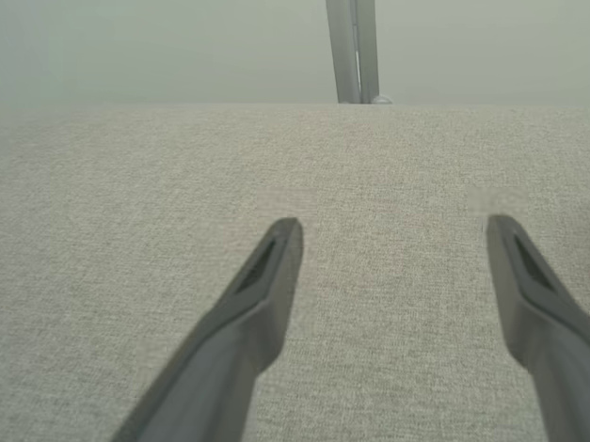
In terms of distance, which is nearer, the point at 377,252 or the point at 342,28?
the point at 377,252

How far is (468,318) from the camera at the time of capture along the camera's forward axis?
8.21 inches

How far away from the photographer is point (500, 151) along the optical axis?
314 millimetres

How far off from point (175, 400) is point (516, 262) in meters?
0.07

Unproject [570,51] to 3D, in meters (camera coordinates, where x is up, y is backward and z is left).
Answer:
(0.232, -0.566, -0.374)

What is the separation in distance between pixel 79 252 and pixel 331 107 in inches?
9.19

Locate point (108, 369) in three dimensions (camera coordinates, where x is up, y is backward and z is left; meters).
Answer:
(-0.067, -0.229, 0.082)

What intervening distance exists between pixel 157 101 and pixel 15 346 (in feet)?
2.09

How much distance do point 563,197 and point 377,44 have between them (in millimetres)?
469

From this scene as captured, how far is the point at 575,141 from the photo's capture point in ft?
1.02

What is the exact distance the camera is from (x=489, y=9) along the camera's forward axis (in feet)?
1.88

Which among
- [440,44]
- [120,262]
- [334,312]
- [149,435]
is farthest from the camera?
[440,44]

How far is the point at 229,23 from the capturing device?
2.299ft

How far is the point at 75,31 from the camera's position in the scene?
0.78 m

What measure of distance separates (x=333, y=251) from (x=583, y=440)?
20.0 centimetres

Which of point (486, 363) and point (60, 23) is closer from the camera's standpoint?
point (486, 363)

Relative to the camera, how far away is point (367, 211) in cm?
28.1

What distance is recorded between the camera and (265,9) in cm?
67.0

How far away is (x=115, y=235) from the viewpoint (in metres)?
0.31

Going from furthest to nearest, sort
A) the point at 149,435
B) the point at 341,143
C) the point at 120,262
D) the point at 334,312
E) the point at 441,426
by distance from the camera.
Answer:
the point at 341,143, the point at 120,262, the point at 334,312, the point at 441,426, the point at 149,435

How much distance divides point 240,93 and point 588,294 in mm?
655

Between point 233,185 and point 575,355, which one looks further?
point 233,185

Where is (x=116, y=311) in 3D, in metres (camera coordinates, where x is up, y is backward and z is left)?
(-0.046, -0.256, 0.089)
